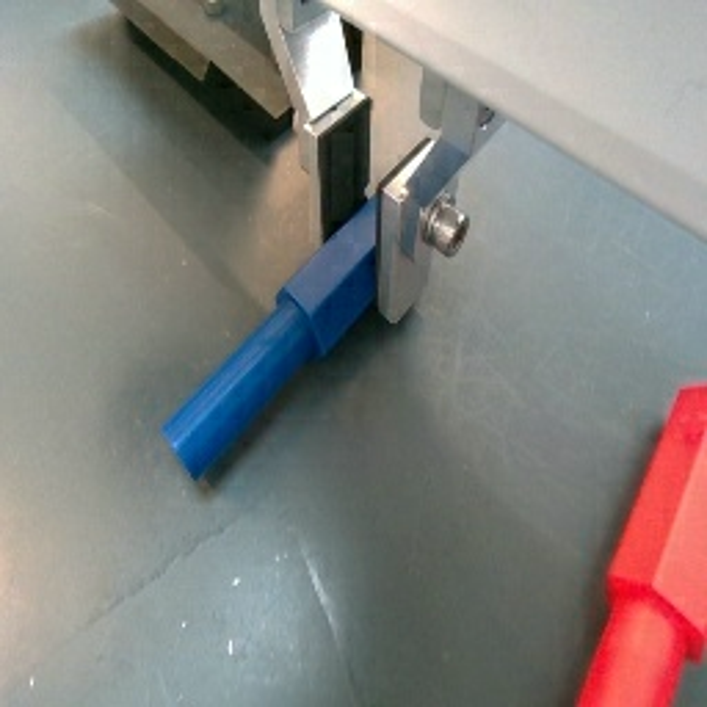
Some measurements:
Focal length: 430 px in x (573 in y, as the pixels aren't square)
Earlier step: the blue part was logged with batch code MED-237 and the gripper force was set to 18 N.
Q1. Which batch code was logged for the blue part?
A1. The batch code logged for the blue part was MED-237.

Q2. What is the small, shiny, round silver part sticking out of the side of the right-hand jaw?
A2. It is the head of a metal bolt.

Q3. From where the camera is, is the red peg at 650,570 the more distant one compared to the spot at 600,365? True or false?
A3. False

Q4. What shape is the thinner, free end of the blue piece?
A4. It is shaped like a cylinder.

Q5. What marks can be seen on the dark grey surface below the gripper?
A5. The surface has scratches, scuffs and a few small white specks.

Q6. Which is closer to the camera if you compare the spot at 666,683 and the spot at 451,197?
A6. The spot at 666,683

